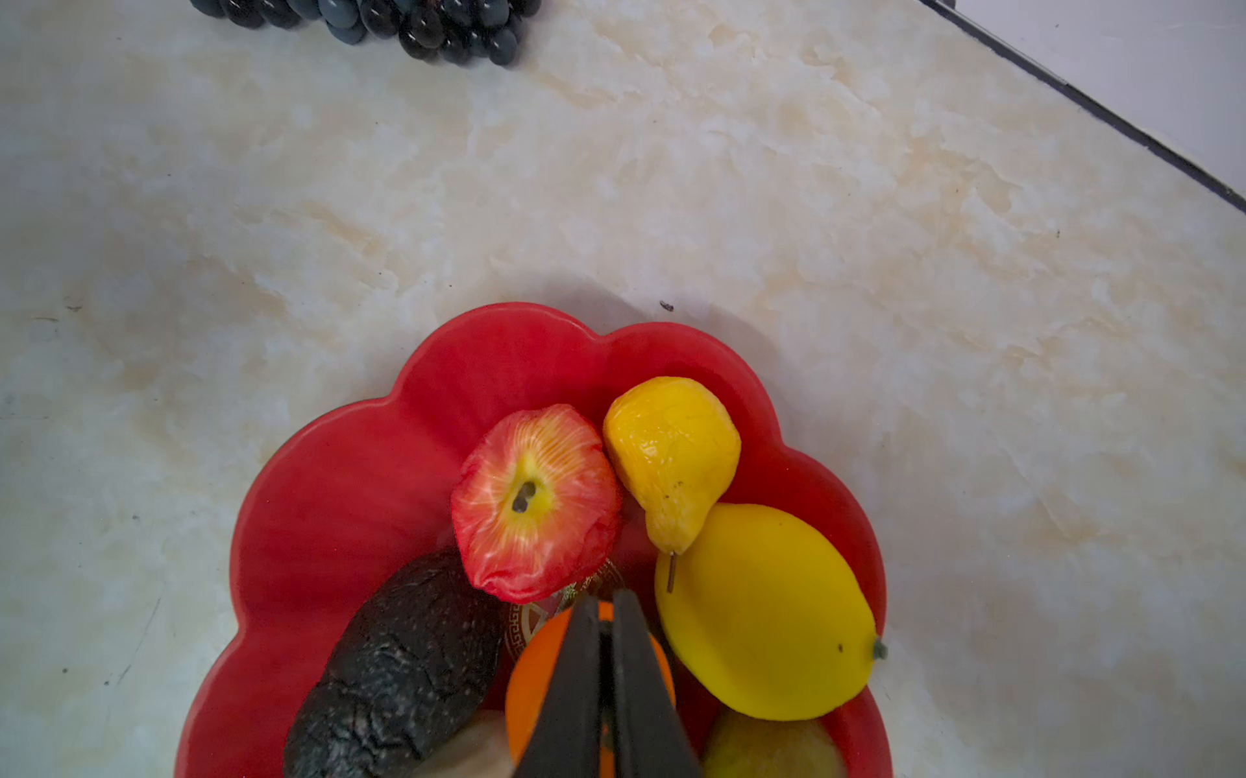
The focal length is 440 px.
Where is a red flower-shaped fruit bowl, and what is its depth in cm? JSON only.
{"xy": [344, 511], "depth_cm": 17.7}
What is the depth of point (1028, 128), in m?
0.298
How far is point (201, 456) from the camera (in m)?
0.205
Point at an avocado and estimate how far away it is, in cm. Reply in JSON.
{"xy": [404, 684], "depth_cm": 13.7}
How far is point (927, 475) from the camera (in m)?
0.242
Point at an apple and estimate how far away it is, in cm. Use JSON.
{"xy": [538, 495], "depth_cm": 15.3}
